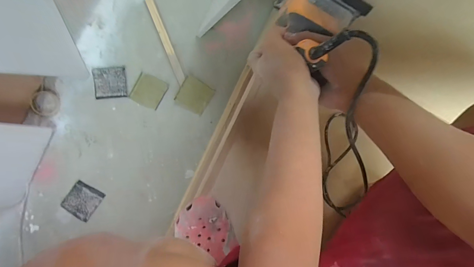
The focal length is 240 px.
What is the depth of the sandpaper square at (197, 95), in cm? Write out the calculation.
Edges: (180, 86), (208, 104)
True size ≈ 12.7 cm
Apparent size = √((208 - 180)² + (104 - 86)²) = 33 px
Depth = focal length × true size / apparent size = 240 × 12.7 / 33 = 92.4 cm
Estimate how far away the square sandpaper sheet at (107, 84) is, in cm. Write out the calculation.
Edges: (93, 84), (126, 81)
True size ≈ 12.2 cm
Apparent size = √((126 - 93)² + (84 - 81)²) = 33 px
Depth = focal length × true size / apparent size = 240 × 12.2 / 33 = 88.7 cm
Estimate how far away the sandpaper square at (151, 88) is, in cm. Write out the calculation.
Edges: (156, 77), (141, 105)
True size ≈ 12.0 cm
Apparent size = √((156 - 141)² + (105 - 77)²) = 32 px
Depth = focal length × true size / apparent size = 240 × 12.0 / 32 = 90.0 cm
